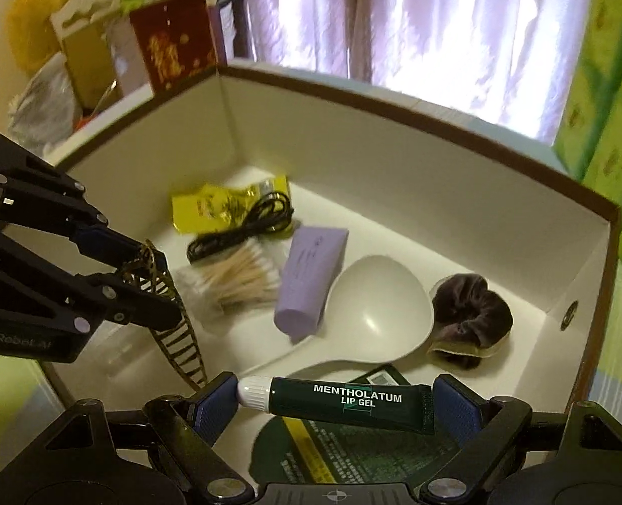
more distant of the point at 528,132 / the point at 407,345:
The point at 528,132.
the point at 368,325 depth value:
9.4 inches.
camera range to the point at 296,247:
11.6 inches.
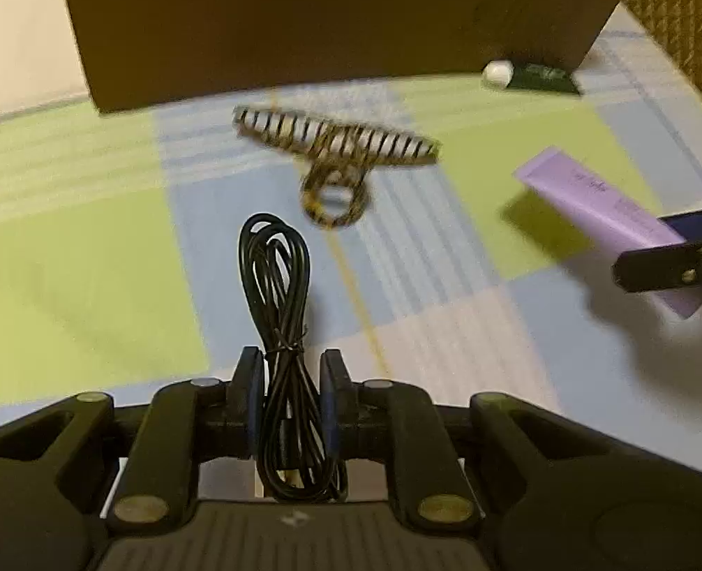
more distant of the point at 291,178 / the point at 278,474:
The point at 291,178.
the point at 239,217 depth value:
9.6 inches.
camera range to the point at 204,352:
8.4 inches.
